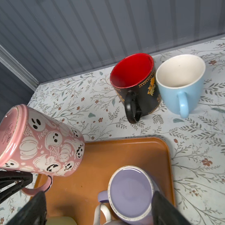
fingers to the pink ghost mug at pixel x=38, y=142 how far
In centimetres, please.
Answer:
11.5 cm
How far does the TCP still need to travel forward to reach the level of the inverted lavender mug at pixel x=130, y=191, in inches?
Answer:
3.2 in
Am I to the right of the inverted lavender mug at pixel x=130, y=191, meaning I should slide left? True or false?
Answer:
false
